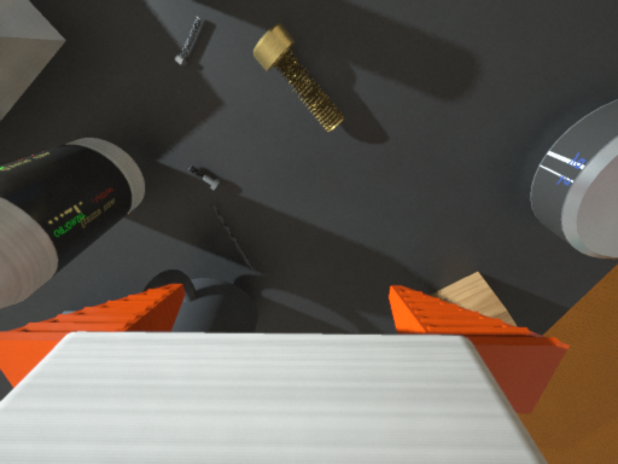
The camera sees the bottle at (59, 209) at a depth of twelve centimetres.
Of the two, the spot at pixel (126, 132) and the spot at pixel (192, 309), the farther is the spot at pixel (192, 309).
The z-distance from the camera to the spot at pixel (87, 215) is fourteen centimetres.
